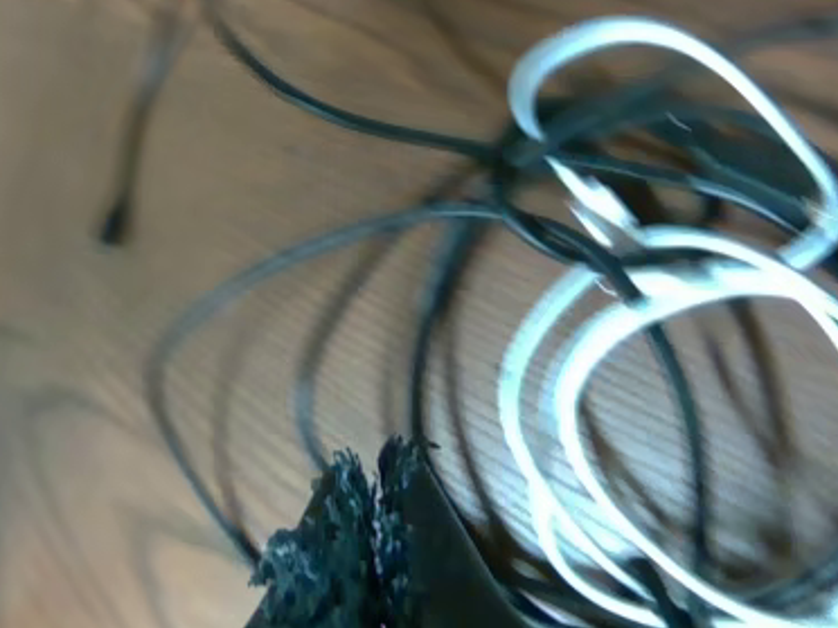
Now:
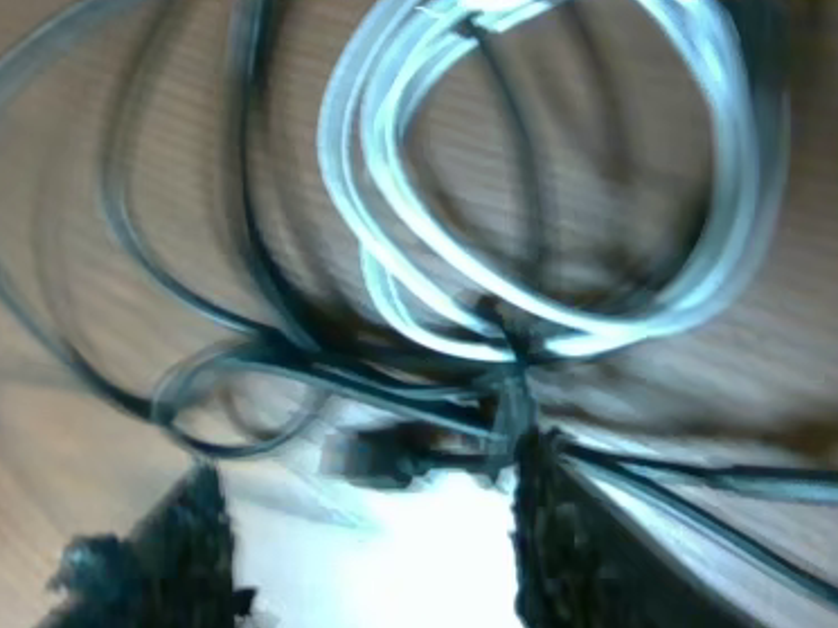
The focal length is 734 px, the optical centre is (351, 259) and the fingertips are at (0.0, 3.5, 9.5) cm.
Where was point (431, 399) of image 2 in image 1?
out of view
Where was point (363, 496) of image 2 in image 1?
out of view
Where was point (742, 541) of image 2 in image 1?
out of view
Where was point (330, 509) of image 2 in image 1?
out of view
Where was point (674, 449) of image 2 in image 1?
out of view
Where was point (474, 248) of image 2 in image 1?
[636, 507]
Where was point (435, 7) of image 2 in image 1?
[614, 289]
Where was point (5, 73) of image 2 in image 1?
[232, 283]
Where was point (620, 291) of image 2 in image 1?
[782, 578]
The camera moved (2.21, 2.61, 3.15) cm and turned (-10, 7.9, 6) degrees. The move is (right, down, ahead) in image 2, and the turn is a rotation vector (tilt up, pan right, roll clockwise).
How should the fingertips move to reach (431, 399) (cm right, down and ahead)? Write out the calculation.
Same point in image 1: out of view, so can't triangulate
Depth by eye ≈ 19.2 cm
Right of the camera = (x - centre x) · depth / focal length = (431 - 351) · 19.2 / 734 = 2.1 cm
Down from the camera = (y - centre y) · depth / focal length = (399 - 259) · 19.2 / 734 = 3.7 cm
Offset = (right, down, depth) - fingertips = (2.1, 3.7, 19.2) - (0.0, 3.5, 9.5) = (2.1, 0.2, 9.7) cm
Between the fingers? no
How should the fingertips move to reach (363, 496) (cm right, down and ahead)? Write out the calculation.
Same point in image 1: out of view, so can't triangulate
Depth by eye ≈ 20.6 cm
Right of the camera = (x - centre x) · depth / focal length = (363 - 351) · 20.6 / 734 = 0.3 cm
Down from the camera = (y - centre y) · depth / focal length = (496 - 259) · 20.6 / 734 = 6.7 cm
Offset = (right, down, depth) - fingertips = (0.3, 6.7, 20.6) - (0.0, 3.5, 9.5) = (0.3, 3.2, 11.1) cm
Between the fingers? no
